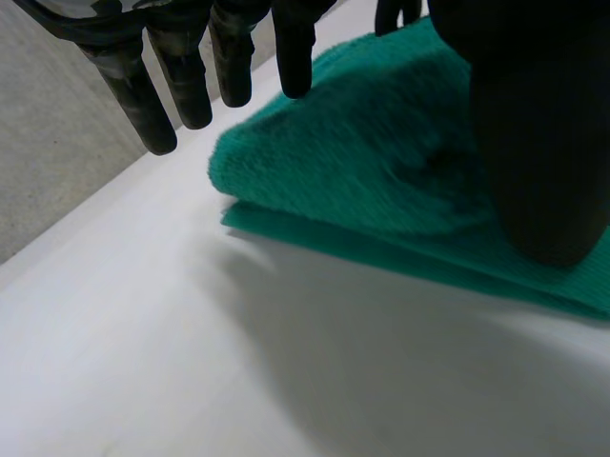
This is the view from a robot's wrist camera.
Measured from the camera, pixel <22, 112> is 51.1 cm away.
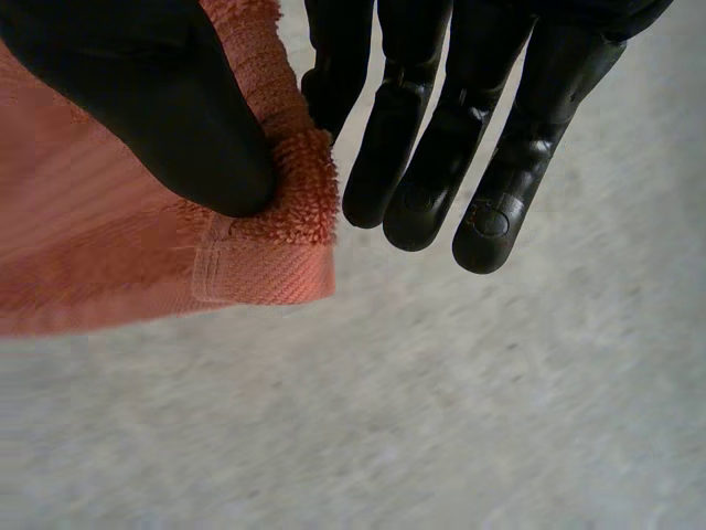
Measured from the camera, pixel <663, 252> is 83.3 cm away.
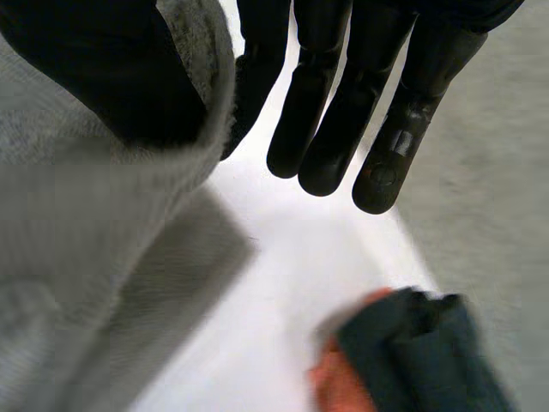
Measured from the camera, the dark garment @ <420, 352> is 24.6 cm away.
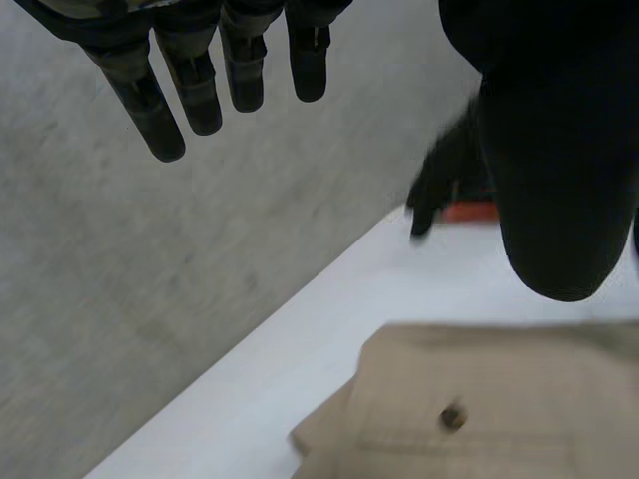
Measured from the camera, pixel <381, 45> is 99.4 cm away.
